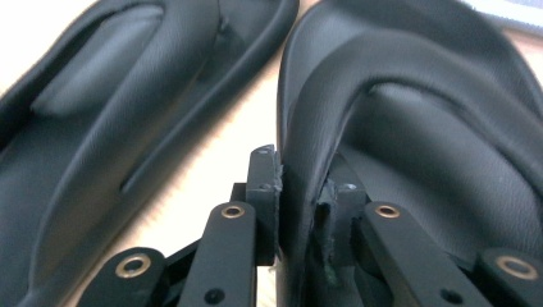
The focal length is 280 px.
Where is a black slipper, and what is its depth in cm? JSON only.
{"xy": [110, 110], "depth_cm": 11.1}
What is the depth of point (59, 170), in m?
0.152
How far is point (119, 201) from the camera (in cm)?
13.5
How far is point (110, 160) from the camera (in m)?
0.119
